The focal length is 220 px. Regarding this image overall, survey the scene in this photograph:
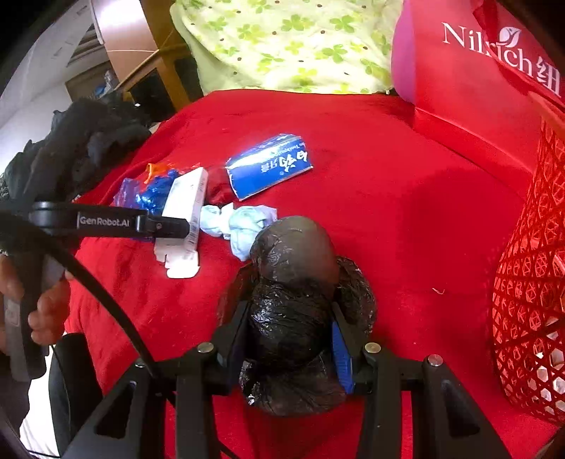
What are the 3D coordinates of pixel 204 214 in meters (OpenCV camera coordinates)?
(-0.079, -0.033, 0.198)

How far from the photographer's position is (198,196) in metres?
0.203

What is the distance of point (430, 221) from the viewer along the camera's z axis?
164 mm

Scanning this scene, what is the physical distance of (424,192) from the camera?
0.609 ft

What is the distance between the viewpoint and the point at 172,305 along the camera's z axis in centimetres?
17.6

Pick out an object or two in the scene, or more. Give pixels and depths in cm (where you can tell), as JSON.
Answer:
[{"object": "red shopping bag", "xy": [476, 88]}, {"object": "crumpled black plastic bag", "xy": [292, 303], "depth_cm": 9.9}, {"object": "red mesh basket", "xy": [530, 282]}]

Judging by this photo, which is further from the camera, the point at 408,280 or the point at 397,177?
the point at 397,177

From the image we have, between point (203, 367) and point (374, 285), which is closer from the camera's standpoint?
point (203, 367)

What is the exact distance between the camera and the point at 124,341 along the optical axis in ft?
0.535

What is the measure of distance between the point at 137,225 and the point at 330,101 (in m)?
0.533

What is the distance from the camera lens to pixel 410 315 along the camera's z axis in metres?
0.123

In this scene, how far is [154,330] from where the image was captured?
0.163 meters

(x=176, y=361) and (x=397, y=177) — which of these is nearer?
(x=176, y=361)

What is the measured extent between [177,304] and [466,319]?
235 millimetres

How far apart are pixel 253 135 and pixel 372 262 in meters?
0.364

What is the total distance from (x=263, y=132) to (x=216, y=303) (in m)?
0.351

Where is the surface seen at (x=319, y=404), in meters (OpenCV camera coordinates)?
(0.015, 0.073, 0.082)

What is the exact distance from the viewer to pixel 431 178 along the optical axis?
7.72 inches
